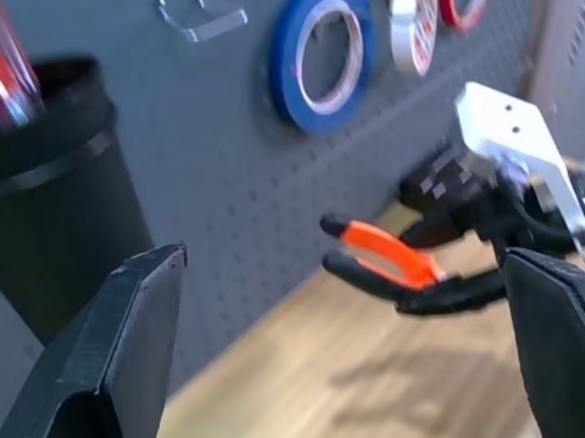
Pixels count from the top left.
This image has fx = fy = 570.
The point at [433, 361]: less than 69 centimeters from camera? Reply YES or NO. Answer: YES.
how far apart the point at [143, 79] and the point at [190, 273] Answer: 153 millimeters.
